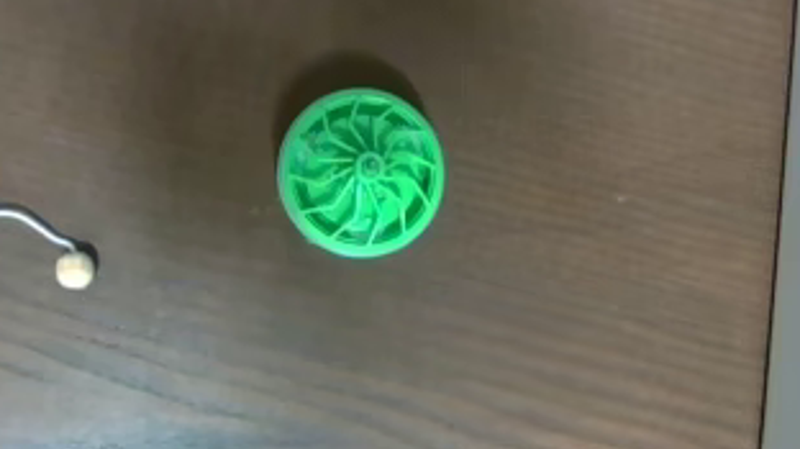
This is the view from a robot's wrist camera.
object width the green spiral disc at <360, 155>	5.0 centimetres
camera range to the green spiral disc at <360, 155>	25.1 centimetres
